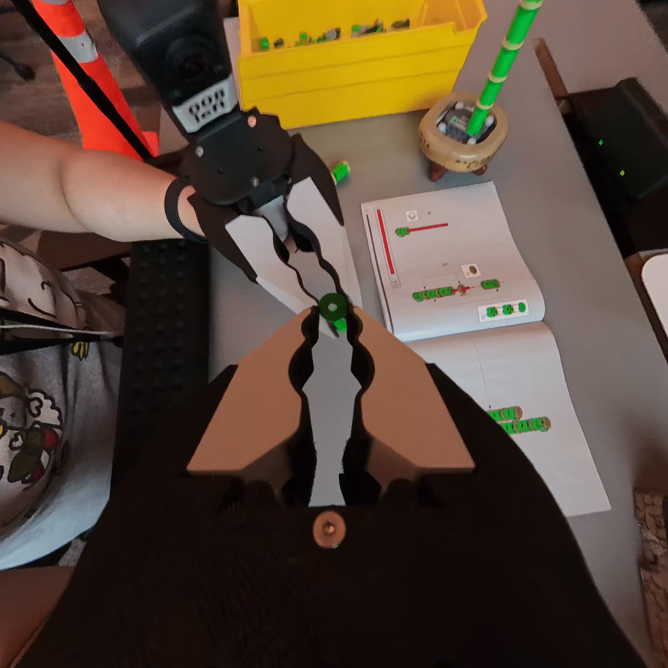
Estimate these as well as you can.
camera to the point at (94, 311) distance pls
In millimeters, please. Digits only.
365
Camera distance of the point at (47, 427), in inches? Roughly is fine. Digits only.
11
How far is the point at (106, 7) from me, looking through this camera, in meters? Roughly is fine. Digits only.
0.11
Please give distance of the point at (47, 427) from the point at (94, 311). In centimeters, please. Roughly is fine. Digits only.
15
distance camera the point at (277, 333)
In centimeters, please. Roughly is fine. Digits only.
11
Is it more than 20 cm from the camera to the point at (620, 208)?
yes
